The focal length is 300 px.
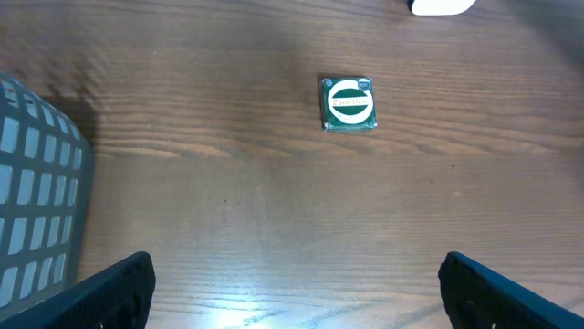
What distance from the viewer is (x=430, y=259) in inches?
14.43

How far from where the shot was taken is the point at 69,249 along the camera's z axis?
0.31 meters

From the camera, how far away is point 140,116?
360mm

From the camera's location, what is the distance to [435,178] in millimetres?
384

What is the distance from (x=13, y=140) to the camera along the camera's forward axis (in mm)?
208

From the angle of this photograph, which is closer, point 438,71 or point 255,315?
point 255,315

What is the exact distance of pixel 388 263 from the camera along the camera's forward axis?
0.36m

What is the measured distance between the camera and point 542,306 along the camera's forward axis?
0.06 metres

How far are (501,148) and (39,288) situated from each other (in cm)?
53.9

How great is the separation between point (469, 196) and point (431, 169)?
61 mm

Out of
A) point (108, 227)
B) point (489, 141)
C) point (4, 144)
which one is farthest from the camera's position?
point (489, 141)

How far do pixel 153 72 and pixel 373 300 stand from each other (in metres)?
0.39

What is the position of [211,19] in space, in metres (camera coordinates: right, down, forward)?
(-0.110, -0.192, 0.390)

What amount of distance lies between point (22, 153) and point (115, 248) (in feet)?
0.51

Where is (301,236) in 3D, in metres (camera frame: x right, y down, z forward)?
(0.008, 0.085, 0.356)

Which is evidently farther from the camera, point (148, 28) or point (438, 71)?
point (438, 71)

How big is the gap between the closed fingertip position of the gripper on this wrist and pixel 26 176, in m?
0.24

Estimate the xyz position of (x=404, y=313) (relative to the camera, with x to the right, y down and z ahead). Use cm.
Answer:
(13.2, 17.7, 35.3)

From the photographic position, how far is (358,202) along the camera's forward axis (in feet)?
1.21

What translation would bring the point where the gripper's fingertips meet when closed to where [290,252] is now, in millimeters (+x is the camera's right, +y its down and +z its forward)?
(-4, 70, 257)

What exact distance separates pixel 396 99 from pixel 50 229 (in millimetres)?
408

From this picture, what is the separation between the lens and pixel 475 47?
1.382ft

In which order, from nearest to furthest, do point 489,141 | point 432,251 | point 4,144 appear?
point 4,144 < point 432,251 < point 489,141

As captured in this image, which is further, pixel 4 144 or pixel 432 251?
pixel 432 251

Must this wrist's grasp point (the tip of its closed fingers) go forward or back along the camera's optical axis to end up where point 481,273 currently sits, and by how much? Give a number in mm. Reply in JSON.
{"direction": "back", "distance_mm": 19}

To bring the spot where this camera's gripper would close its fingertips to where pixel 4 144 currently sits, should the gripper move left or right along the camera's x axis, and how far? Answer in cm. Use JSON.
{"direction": "left", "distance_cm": 19.6}

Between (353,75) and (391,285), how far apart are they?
27.1 cm
